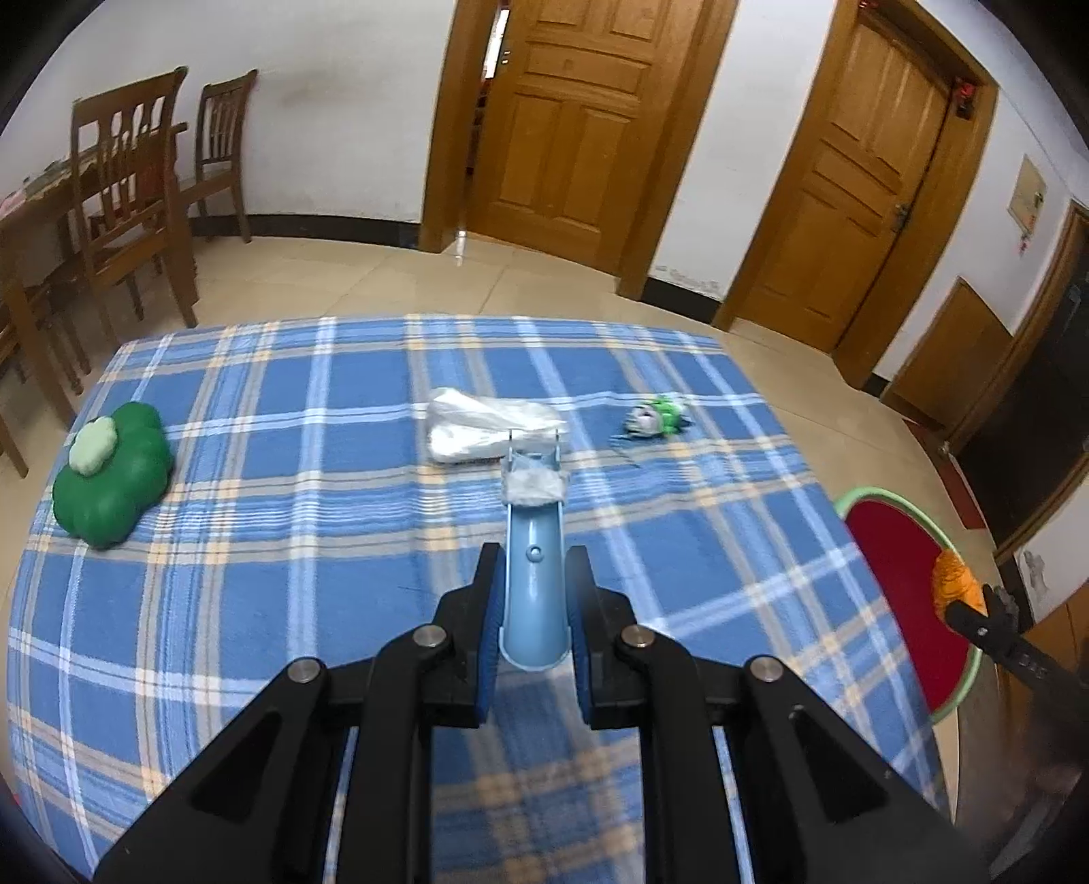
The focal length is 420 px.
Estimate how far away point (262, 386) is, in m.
0.22
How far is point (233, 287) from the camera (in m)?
1.26
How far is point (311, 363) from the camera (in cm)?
24.7
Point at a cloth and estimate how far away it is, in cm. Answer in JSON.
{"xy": [307, 526], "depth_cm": 17.2}
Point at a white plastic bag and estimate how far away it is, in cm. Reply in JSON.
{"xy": [467, 428], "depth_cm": 20.8}
